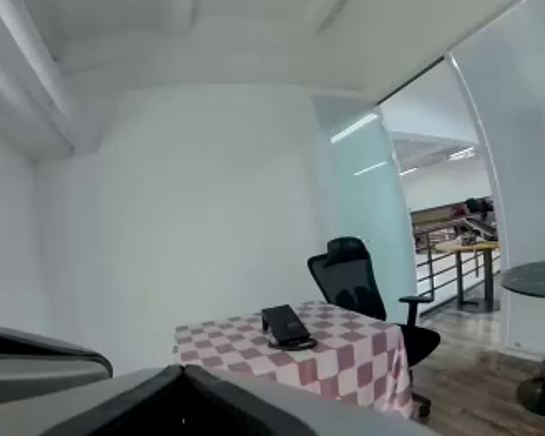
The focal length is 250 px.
- For this image, is the camera closer to the surface at <289, 348> or not, when compared with the chair at <359, 280>?
[1] No
[2] Yes
- 2
- Please report the distance between the lens and the surface at <326, 94>.
[1] 490 cm
[2] 245 cm
- 2
- Estimate depth: the checkered table at <356, 355>.
[1] 17 cm
[2] 80 cm
[3] 37 cm
- 2
- Depth comparison between the phone at <284, 327> and the surface at <231, 52>: which is farther?
[1] the surface at <231, 52>
[2] the phone at <284, 327>
- 1
- Let me know the depth of the surface at <75, 233>.
[1] 47 cm
[2] 96 cm
[3] 67 cm
[4] 137 cm
- 4
- How far away from the viewer does the surface at <62, 128> sit?
[1] 60 cm
[2] 234 cm
[3] 463 cm
[4] 118 cm
- 4
